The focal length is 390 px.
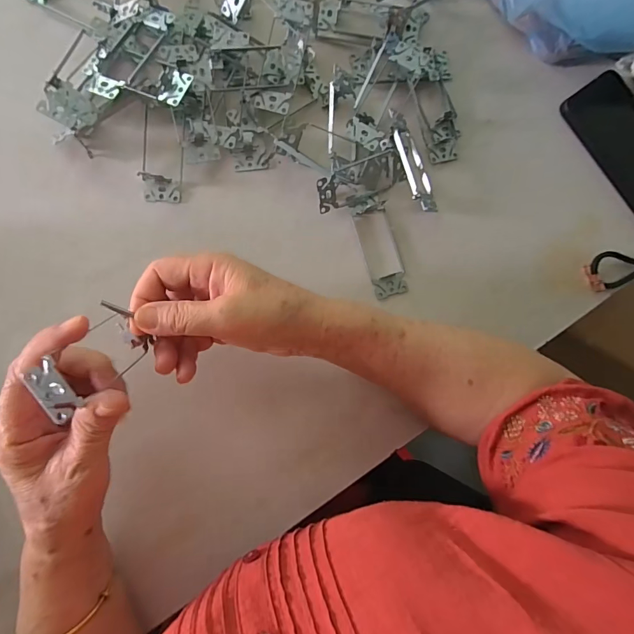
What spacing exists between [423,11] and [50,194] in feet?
1.372

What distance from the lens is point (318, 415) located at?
1.225ft

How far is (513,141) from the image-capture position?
412mm

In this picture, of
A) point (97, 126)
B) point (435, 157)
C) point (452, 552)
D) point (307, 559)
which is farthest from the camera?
point (435, 157)

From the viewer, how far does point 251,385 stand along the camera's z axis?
0.367 metres

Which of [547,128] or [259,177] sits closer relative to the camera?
[259,177]

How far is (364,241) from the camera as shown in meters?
0.388

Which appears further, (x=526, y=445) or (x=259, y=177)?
(x=259, y=177)

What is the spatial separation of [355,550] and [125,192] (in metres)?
0.348

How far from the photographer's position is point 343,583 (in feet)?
0.772

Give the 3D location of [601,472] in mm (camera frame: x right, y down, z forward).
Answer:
(160, 87, 229)

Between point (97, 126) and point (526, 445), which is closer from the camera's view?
point (526, 445)

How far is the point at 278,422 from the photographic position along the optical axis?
36.8cm

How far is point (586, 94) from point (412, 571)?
1.605ft

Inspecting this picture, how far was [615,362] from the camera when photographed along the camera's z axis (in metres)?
0.932

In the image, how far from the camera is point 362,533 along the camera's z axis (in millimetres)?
253

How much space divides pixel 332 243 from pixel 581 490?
0.881 ft

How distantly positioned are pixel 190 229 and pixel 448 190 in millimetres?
261

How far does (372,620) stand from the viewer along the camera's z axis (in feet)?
0.699

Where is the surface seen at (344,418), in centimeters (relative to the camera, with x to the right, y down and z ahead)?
(2.5, 9.6, 37.4)

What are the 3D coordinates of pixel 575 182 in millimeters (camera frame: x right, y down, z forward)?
(271, -143, 420)

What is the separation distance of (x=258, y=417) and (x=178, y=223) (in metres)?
0.199

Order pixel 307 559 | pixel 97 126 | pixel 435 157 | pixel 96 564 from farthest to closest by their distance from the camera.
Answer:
1. pixel 435 157
2. pixel 97 126
3. pixel 96 564
4. pixel 307 559
